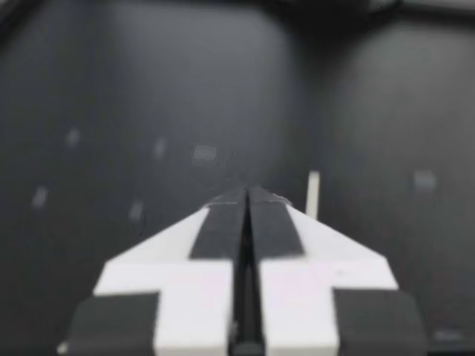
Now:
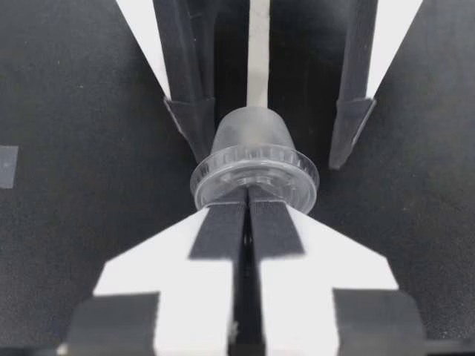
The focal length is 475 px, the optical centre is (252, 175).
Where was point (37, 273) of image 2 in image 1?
out of view
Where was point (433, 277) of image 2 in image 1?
out of view
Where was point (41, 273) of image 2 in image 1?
out of view
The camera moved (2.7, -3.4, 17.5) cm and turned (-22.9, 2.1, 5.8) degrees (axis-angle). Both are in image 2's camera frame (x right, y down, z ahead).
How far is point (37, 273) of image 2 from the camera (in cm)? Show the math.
In image 1: out of view, so can't triangulate
Depth by eye ≈ 17.8 cm
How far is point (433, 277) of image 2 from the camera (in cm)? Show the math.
In image 1: out of view, so can't triangulate
Depth by eye ≈ 17.8 cm
